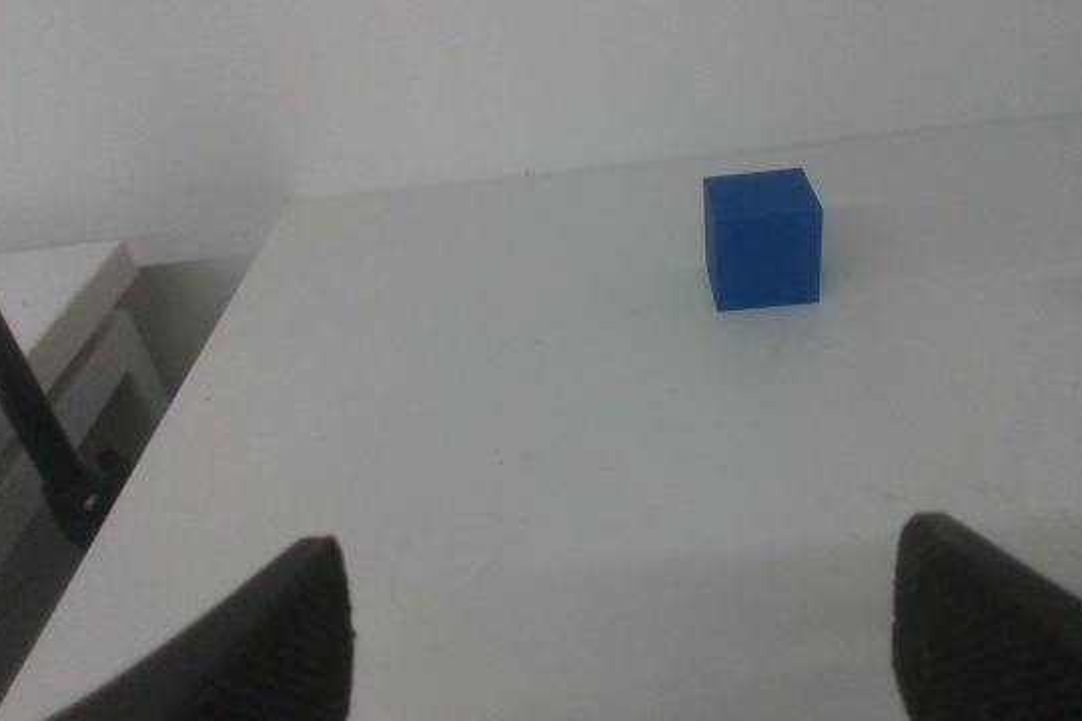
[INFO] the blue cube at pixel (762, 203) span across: 5.3 centimeters.
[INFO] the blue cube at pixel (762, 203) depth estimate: 42.6 centimeters.
